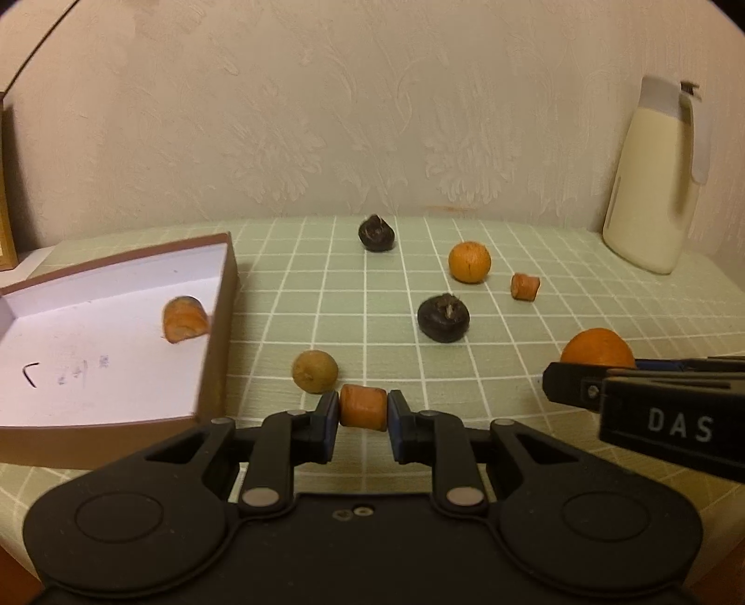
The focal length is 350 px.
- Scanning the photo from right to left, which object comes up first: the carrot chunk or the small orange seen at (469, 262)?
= the small orange
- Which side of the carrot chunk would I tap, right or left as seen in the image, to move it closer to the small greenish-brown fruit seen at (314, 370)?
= left
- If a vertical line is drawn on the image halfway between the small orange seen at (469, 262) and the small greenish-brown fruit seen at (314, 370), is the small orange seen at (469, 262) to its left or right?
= right
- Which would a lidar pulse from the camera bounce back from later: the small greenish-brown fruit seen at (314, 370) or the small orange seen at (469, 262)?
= the small orange
